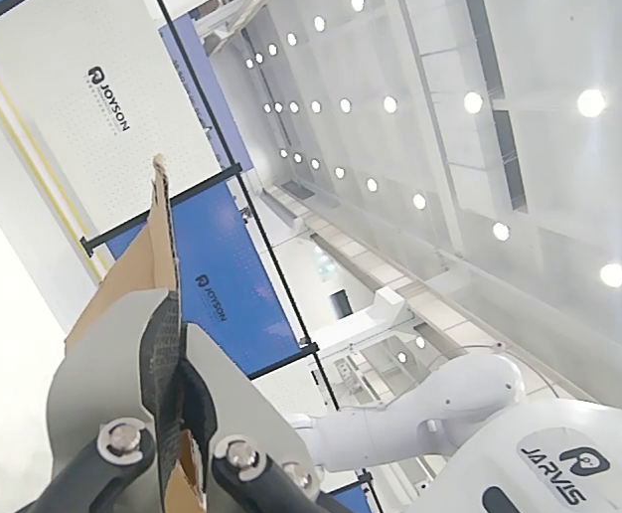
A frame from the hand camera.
Q1. Could you figure out which of point (x=378, y=179) and point (x=127, y=375) is farther away? Reply in plain English.
A1. Point (x=378, y=179) is further.

Q2. need distance point (x=378, y=179) to point (x=127, y=375)
Reply in plain English.
A2. Straight line: 25.2 ft.

Q3. Say the depth of point (x=572, y=135). Reply in plain English.
A3. Its depth is about 16.4 ft.

Q4. Give me the depth of point (x=514, y=226). Reply in plain English.
A4. 19.6 ft, roughly.

Q5. Distance from point (x=514, y=226) to point (x=572, y=135)? Reply in plain English.
A5. ~4.0 ft

Q6. Is the gap between the camera and point (x=298, y=274) smaller than 20 ft? True or false?
A6. False.

Q7. From point (x=298, y=274), how far is point (x=440, y=326)? Reply in plain English.
A7. Roughly 6.7 ft in a straight line.

